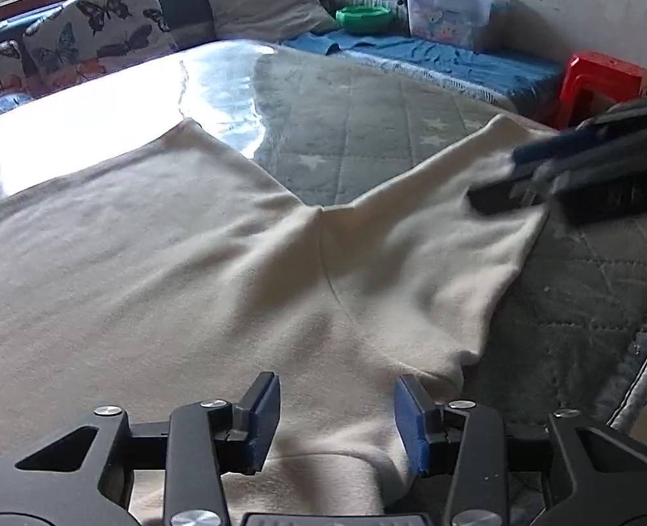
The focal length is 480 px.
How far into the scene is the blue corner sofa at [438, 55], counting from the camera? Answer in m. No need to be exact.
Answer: 1.72 m.
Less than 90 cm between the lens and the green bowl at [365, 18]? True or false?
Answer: False.
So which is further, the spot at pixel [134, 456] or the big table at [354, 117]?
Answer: The big table at [354, 117].
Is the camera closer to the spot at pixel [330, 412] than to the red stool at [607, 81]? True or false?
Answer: True.
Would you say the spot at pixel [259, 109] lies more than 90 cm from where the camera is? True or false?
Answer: False.
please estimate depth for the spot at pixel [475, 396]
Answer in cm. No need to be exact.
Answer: 18 cm.
